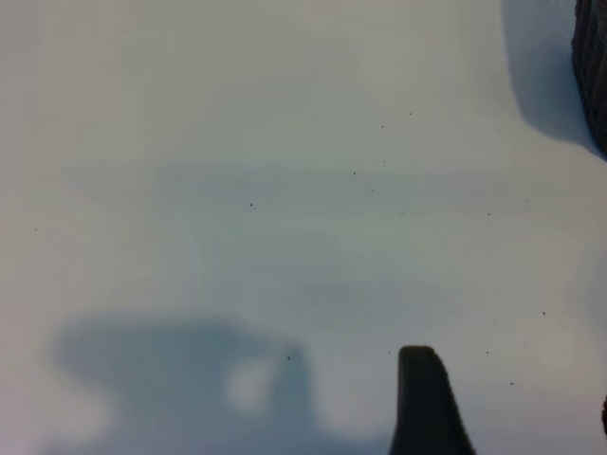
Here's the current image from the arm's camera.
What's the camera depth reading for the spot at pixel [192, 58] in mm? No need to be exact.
420 mm
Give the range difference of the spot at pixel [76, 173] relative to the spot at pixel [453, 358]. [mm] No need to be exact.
52 mm
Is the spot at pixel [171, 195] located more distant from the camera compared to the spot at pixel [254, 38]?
no
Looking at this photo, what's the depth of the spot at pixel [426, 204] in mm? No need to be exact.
360 mm
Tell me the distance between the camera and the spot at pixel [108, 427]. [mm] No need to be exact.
276 mm
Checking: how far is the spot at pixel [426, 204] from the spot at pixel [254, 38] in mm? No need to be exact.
215 mm
